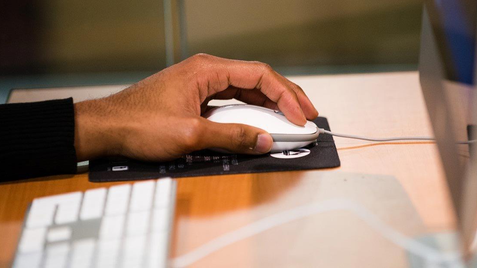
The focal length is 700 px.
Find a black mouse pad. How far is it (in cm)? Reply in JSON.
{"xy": [220, 162], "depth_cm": 63.5}
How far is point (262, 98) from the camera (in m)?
0.709
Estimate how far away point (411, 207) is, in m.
0.563
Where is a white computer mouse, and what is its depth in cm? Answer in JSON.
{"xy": [267, 123], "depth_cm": 63.8}
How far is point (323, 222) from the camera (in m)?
0.549
